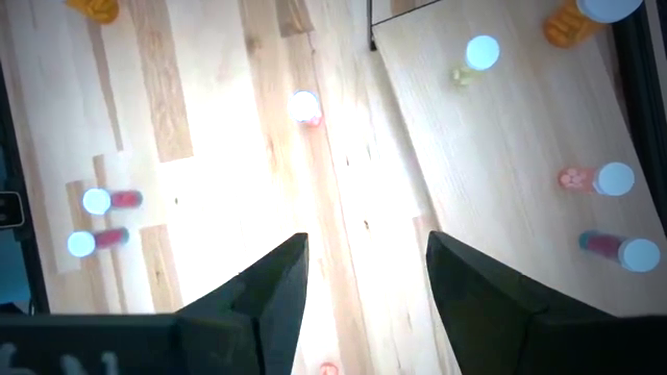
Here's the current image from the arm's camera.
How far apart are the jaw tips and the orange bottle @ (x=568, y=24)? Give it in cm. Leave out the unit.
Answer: 33.2
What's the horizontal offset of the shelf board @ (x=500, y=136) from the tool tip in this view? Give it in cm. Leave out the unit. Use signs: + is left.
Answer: -15.1
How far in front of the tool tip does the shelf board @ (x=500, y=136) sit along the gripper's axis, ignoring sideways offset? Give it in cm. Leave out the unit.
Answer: 23.5
